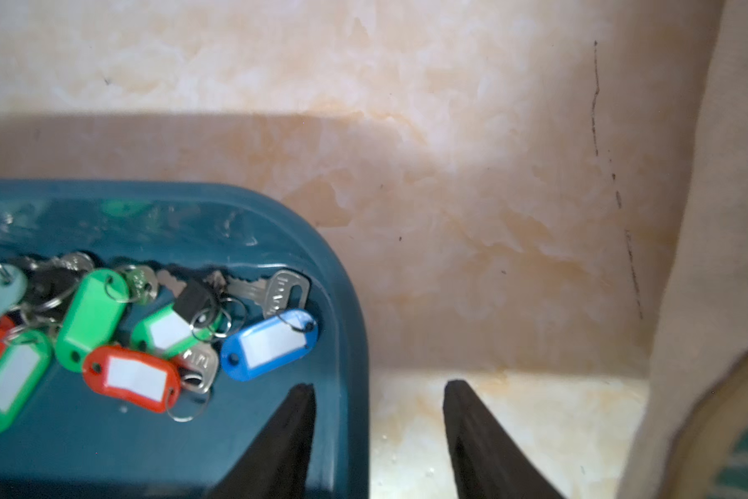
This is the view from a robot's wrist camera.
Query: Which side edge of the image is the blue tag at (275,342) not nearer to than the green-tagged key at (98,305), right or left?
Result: left
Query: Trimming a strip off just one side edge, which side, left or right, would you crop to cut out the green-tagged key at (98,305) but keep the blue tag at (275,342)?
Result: left
